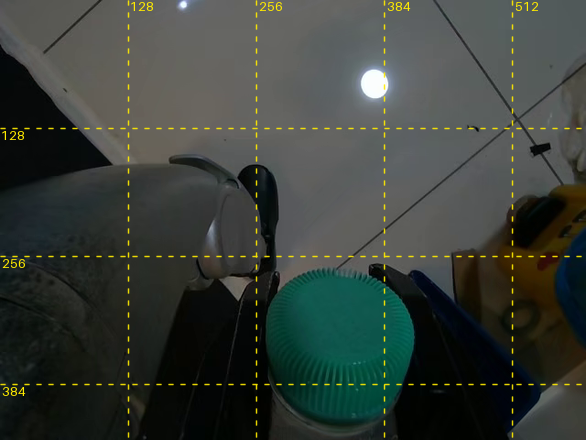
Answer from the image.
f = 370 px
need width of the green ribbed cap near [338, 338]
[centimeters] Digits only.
2.7
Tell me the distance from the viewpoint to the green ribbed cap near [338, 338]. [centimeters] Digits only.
6.6
